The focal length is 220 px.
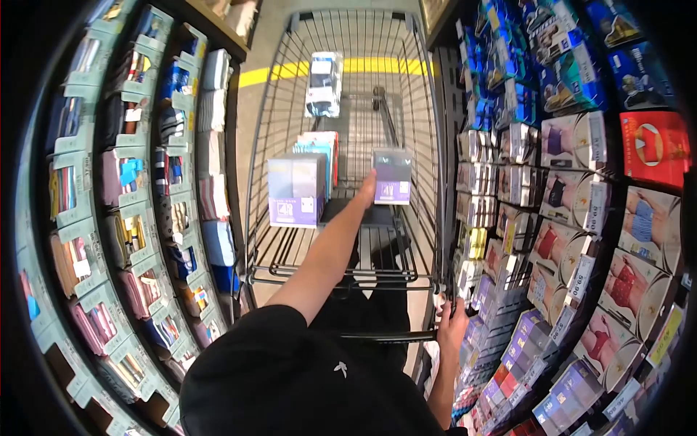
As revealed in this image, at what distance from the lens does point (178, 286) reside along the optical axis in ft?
2.412

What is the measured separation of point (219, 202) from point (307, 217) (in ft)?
2.923

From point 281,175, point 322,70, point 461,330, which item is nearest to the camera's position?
point 461,330

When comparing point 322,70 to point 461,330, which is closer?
point 461,330

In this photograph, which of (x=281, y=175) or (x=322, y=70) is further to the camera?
(x=322, y=70)

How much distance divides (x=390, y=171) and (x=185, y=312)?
1.068m

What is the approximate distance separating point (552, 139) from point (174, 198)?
1.347 meters

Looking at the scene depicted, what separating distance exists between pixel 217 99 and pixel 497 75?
136.2 centimetres

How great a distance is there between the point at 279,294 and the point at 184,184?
35.23 inches

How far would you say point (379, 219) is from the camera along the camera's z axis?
72.2 centimetres

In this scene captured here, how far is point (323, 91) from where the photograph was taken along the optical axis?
0.679 m

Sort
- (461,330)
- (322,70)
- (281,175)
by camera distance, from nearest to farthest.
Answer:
(461,330), (281,175), (322,70)

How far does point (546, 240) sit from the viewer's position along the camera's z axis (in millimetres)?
454

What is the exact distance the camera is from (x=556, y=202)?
41.3 centimetres

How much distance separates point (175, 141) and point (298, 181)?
0.747 meters

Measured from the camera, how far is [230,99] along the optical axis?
1.050 meters

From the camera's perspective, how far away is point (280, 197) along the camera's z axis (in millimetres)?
474

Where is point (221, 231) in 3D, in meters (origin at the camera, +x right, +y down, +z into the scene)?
(-0.761, 0.054, 1.096)

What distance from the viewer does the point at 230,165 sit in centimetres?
112.7

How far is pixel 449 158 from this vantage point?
109.2 centimetres

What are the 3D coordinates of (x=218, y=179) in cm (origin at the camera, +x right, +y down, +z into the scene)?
(-75.4, -23.3, 103.4)

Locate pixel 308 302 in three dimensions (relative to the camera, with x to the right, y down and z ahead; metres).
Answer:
(-0.062, 0.102, 0.269)
